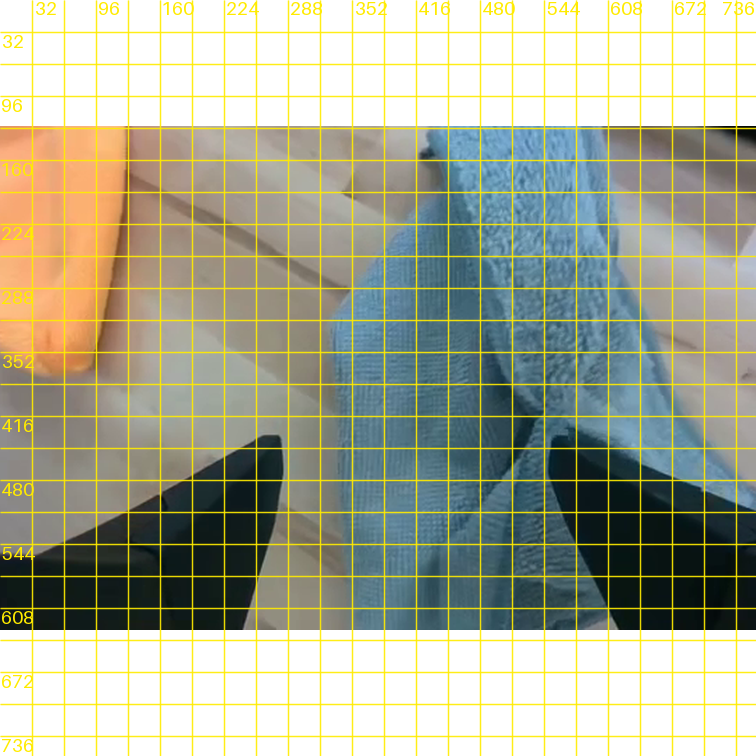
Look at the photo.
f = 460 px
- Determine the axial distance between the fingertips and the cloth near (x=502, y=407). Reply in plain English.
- Looks like 4.2 centimeters.
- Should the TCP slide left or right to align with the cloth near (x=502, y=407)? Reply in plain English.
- It's right for the cloth near (x=502, y=407).
